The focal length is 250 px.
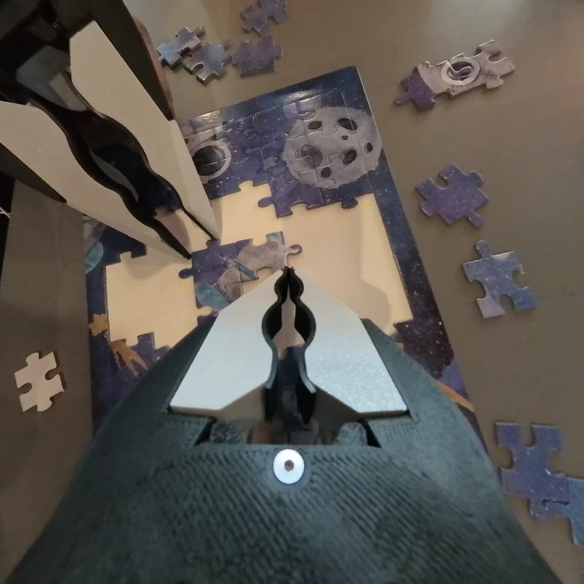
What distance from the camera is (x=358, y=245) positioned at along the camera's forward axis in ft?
0.503

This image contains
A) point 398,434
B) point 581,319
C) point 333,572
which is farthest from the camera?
point 581,319

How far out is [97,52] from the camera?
107mm

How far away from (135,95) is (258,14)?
6.19 inches

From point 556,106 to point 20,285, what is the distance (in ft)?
1.222

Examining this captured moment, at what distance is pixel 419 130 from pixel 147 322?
0.214 meters

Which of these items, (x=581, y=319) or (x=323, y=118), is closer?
(x=581, y=319)

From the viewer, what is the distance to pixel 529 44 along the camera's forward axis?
0.161 meters

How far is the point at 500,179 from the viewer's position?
5.84 inches

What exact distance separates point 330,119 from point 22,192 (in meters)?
0.244

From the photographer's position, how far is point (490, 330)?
0.135 meters

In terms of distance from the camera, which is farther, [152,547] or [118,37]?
[118,37]

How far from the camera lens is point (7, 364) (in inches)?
6.77

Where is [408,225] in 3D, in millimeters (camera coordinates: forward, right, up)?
(151, 70, 40)

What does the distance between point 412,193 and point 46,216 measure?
0.862 feet

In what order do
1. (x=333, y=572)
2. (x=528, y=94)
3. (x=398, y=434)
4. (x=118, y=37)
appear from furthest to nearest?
(x=528, y=94)
(x=118, y=37)
(x=398, y=434)
(x=333, y=572)

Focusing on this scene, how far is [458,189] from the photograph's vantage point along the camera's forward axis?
0.150m

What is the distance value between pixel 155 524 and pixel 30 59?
0.614 ft

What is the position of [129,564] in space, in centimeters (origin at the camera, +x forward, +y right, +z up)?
(3.8, -2.5, -4.2)

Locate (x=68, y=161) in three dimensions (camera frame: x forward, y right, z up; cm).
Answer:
(12.1, -10.8, 6.3)

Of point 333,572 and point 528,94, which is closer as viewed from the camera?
point 333,572

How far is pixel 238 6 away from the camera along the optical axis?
0.202 metres

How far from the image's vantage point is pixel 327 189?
6.40 inches
